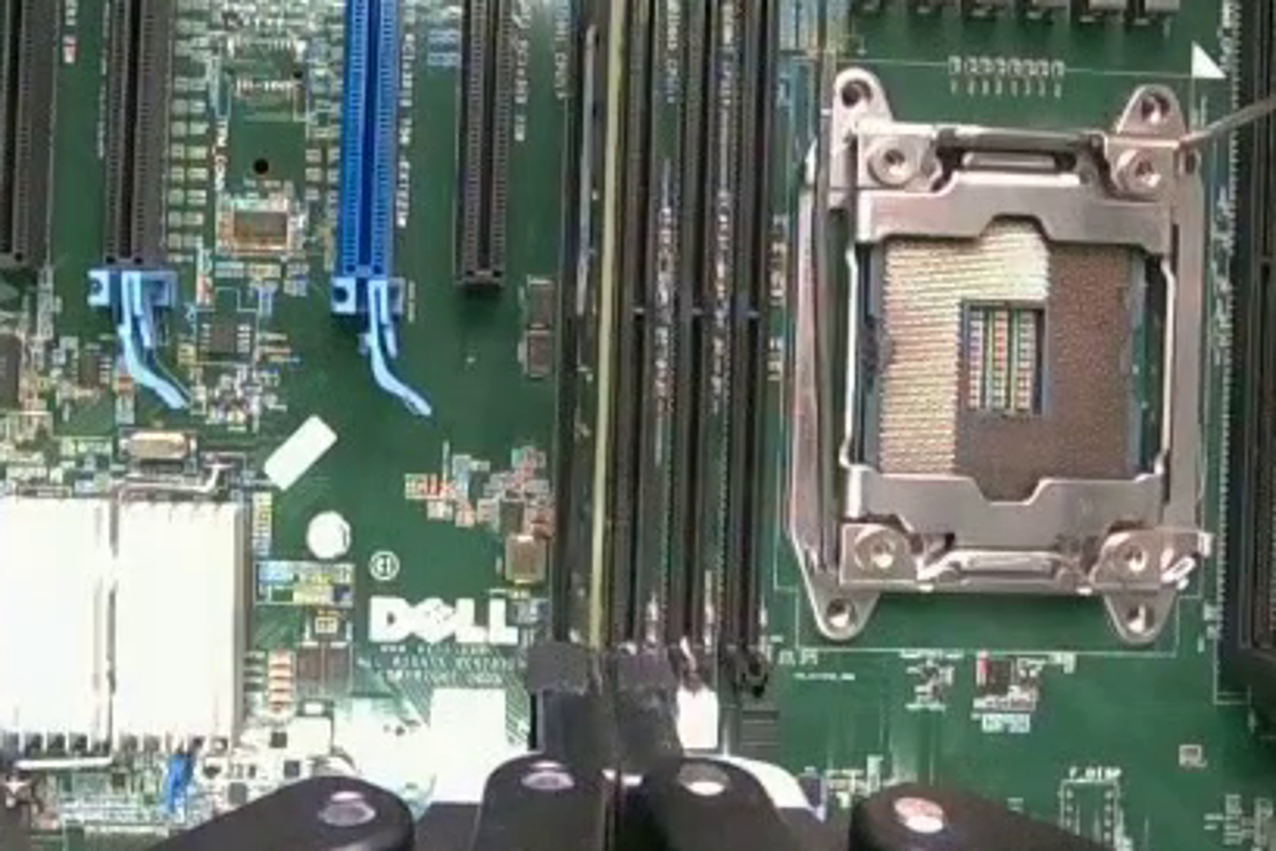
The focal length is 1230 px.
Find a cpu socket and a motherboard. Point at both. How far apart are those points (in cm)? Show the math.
Cpu socket: at (993, 344), depth: about 22.3 cm
Motherboard: at (606, 32), depth: about 22.1 cm
Offset across the image: about 9.0 cm
Depth offset = 22.3 - 22.1 = 0.2 cm
Total distance = sqrt(offset across the image^2 + depth offset^2) = sqrt(9.0^2 + 0.2^2) = 9.0 cm
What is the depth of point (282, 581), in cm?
22.0
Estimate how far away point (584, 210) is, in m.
0.221
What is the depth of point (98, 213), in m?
0.220
